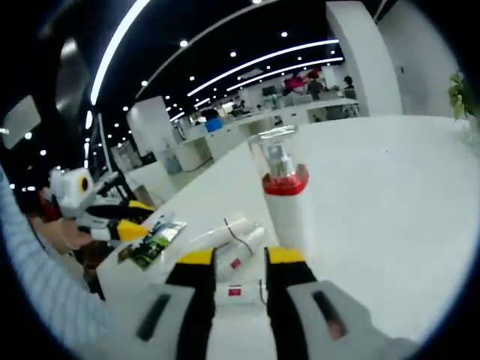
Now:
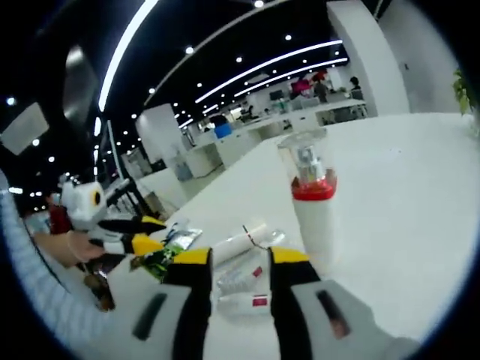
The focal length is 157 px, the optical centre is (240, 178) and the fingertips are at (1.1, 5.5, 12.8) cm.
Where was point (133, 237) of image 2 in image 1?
[119, 223]
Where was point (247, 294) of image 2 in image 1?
[223, 284]
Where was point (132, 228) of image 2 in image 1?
[119, 213]
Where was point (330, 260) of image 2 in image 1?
[305, 254]
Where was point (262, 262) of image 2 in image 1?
[240, 254]
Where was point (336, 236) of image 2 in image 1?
[308, 230]
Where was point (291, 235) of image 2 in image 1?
[271, 229]
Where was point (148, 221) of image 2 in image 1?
[135, 206]
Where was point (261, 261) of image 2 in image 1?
[238, 253]
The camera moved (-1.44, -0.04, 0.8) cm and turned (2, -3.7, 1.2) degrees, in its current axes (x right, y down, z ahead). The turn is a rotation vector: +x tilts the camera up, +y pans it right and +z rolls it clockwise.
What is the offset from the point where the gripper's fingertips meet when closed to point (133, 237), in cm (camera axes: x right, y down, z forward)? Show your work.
In image 1: (119, 223)
Lens distortion: too large to triangulate
Estimated depth ≈ 18.7 cm
Right of the camera ≈ -16.3 cm
Down from the camera ≈ 9.0 cm
From the fingertips = (right, down, depth) − fingertips = (-16.3, 9.0, 18.7) − (1.1, 5.5, 12.8) = (-17.4, 3.5, 5.9) cm
Is that point where the fingertips would close? no
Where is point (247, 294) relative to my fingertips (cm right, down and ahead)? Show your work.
In image 1: (223, 284)
Lens distortion: too large to triangulate
Estimated depth ≈ 14.8 cm
Right of the camera ≈ 0.8 cm
Down from the camera ≈ 13.6 cm
From the fingertips = (right, down, depth) − fingertips = (0.8, 13.6, 14.8) − (1.1, 5.5, 12.8) = (-0.3, 8.1, 2.0) cm
Is that point where the fingertips would close? no
